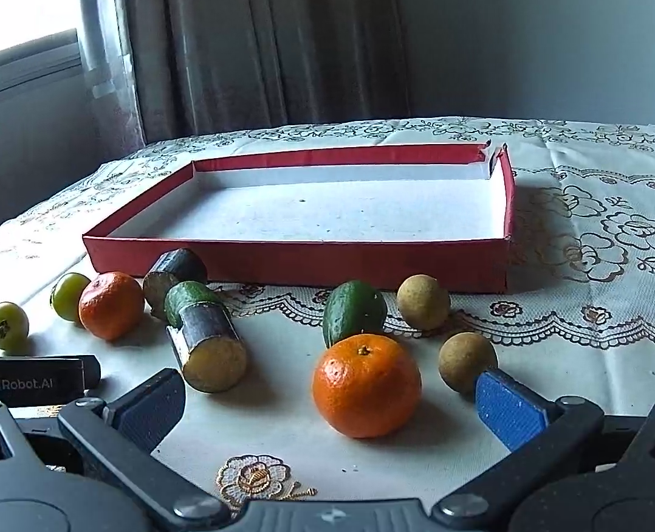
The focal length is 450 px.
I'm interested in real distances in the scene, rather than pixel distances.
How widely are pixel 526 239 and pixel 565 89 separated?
0.957 metres

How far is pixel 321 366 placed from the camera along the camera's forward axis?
0.179 metres

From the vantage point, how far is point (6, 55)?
2.412ft

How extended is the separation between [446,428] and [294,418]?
6.6 cm

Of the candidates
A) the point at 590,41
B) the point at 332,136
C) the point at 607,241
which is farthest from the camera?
the point at 590,41

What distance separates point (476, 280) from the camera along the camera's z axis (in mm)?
251

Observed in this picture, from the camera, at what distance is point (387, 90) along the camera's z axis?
1.353 meters

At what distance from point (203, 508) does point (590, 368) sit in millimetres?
195

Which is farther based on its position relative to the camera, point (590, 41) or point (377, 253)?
point (590, 41)

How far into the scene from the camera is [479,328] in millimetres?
230

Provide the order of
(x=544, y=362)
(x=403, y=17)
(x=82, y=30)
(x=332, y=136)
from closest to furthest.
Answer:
(x=544, y=362) → (x=332, y=136) → (x=82, y=30) → (x=403, y=17)

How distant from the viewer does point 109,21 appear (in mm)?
750

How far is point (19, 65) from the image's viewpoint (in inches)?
29.93

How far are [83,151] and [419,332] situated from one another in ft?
3.129

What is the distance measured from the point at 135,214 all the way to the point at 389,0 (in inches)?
46.76

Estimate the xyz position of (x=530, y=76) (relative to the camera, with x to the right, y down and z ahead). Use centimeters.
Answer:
(54.4, -50.7, 106.0)

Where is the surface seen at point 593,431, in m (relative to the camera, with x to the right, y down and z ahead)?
(0.053, 0.033, 0.075)

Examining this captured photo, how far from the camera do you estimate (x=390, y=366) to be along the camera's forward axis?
0.555 ft

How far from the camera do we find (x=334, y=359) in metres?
0.177

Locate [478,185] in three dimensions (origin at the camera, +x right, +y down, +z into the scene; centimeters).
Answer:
(13.7, -7.3, 39.3)

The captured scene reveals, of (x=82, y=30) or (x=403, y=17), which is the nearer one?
(x=82, y=30)

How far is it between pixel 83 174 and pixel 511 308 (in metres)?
0.974

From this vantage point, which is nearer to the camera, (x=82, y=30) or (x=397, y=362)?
(x=397, y=362)
